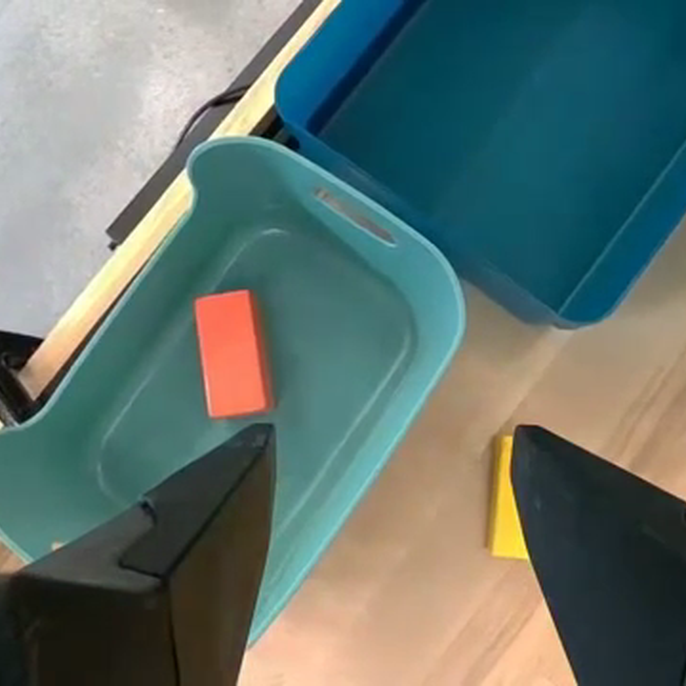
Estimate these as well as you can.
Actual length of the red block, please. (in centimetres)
Approximately 6.0 centimetres.

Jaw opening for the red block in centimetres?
Approximately 3.1 centimetres.

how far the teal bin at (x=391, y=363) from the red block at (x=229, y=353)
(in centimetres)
Approximately 8.5 centimetres.

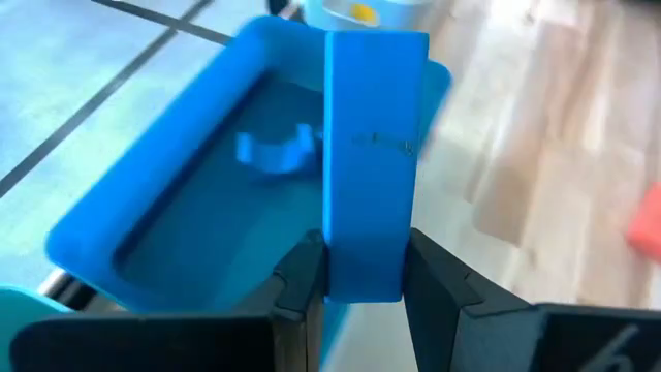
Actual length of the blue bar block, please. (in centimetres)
Approximately 7.0 centimetres.

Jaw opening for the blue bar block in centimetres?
Approximately 2.4 centimetres.

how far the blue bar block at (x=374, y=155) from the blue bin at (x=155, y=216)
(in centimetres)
Approximately 24.3 centimetres.

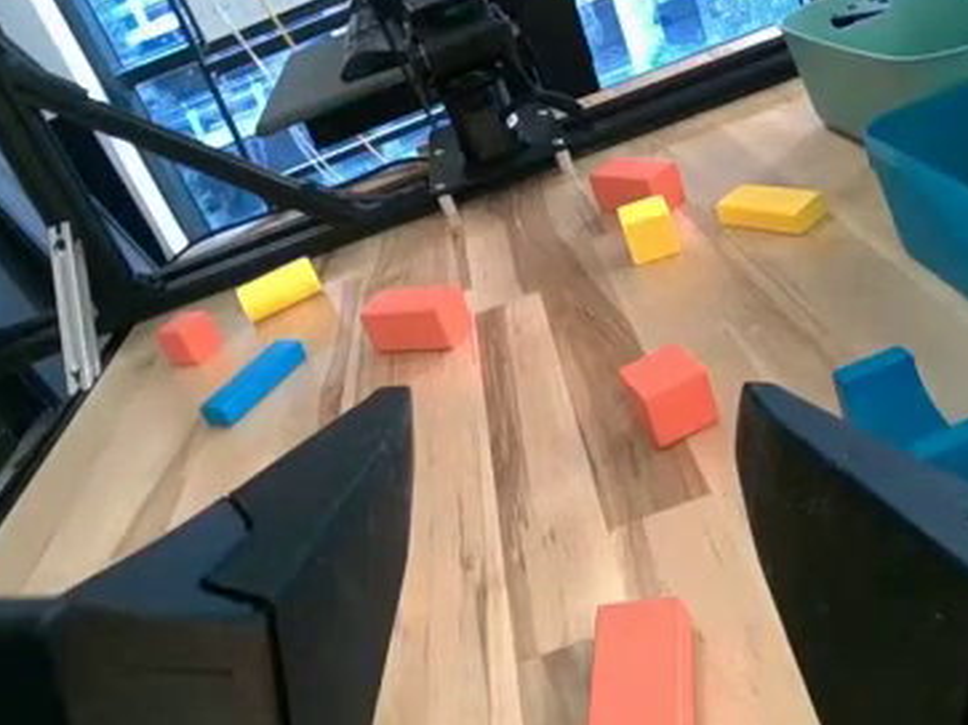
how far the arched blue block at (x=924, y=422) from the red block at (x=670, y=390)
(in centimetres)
Approximately 9.8 centimetres.

